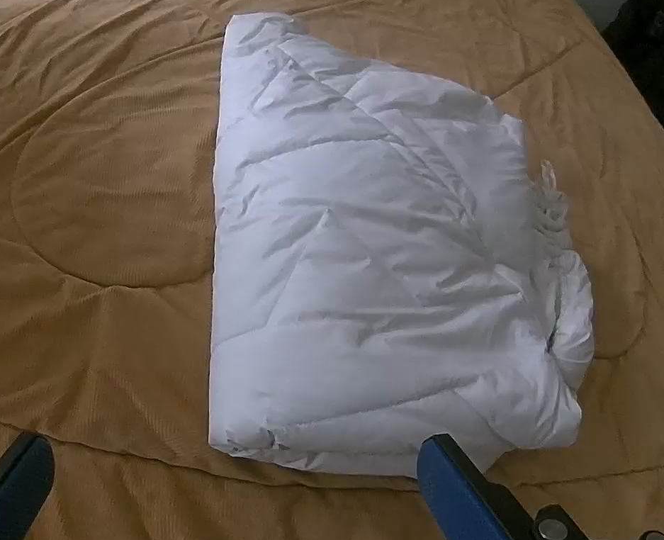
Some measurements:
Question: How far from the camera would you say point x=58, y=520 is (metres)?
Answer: It's roughly 0.221 m from the lens.

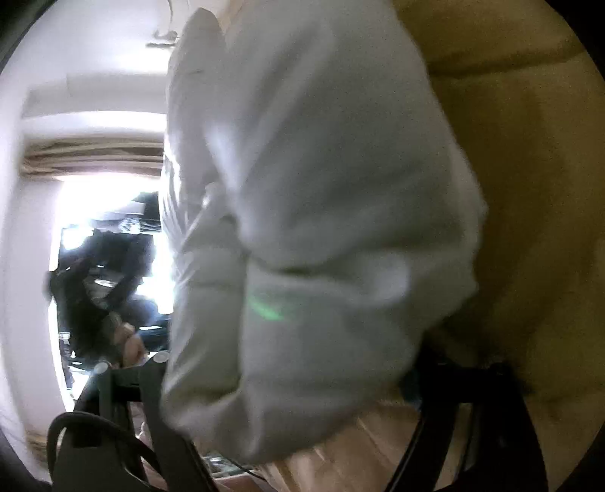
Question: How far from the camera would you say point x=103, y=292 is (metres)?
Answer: It's roughly 0.442 m from the lens.

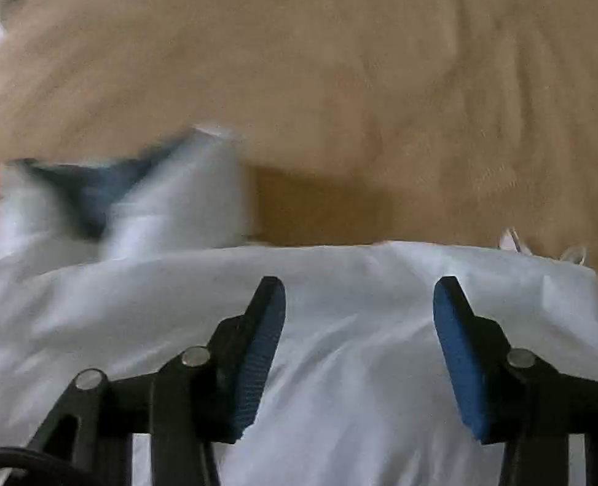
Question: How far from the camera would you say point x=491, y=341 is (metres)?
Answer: It's roughly 0.077 m from the lens.

